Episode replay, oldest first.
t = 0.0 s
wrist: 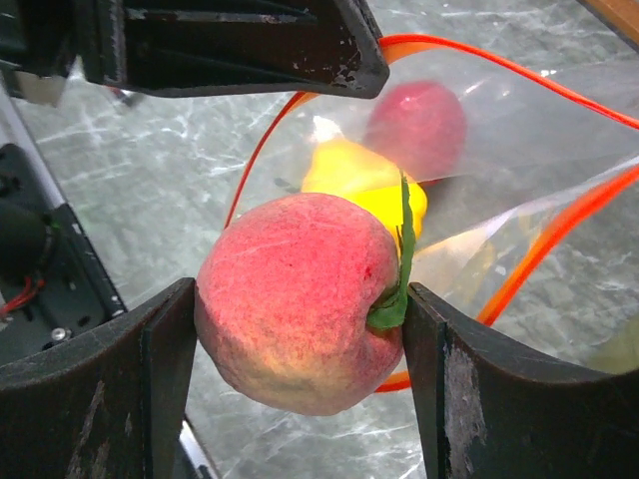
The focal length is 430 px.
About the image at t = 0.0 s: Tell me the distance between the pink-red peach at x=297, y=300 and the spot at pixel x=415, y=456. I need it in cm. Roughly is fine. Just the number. 24
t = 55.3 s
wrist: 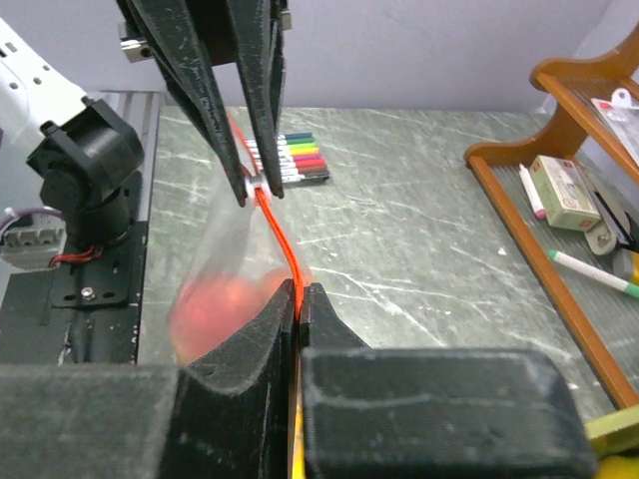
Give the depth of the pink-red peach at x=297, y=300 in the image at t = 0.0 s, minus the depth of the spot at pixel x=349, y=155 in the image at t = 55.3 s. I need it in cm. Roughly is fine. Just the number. -53
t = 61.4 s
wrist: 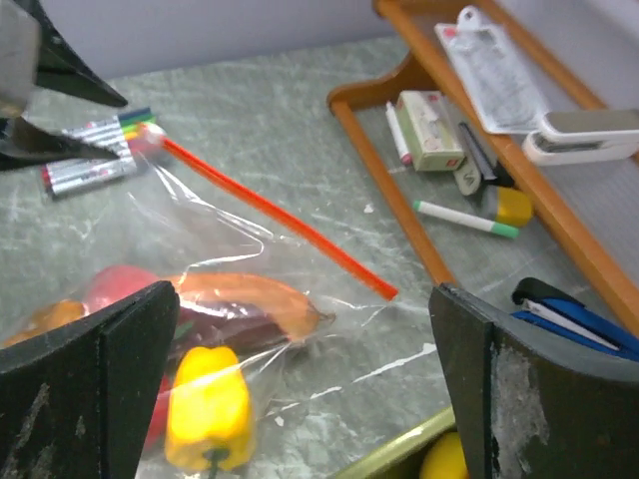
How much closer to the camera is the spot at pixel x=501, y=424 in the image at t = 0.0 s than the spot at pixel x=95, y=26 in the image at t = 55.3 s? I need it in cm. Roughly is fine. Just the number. 53
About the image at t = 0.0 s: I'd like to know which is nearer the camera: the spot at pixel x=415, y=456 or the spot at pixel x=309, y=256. spot at pixel x=309, y=256
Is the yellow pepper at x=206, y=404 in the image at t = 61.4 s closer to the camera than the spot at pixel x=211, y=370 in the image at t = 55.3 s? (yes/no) No
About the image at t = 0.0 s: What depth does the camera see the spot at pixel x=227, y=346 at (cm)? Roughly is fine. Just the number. 12
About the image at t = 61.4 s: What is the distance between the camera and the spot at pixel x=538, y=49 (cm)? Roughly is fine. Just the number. 46
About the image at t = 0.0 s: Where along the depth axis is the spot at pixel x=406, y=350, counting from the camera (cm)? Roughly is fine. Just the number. 13
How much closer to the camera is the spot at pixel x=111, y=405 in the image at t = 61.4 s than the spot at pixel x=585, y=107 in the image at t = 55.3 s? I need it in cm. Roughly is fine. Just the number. 41
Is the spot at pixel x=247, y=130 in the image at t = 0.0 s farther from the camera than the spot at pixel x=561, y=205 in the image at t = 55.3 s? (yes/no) No
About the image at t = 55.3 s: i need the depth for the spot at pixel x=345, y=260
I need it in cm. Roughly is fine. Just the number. 51
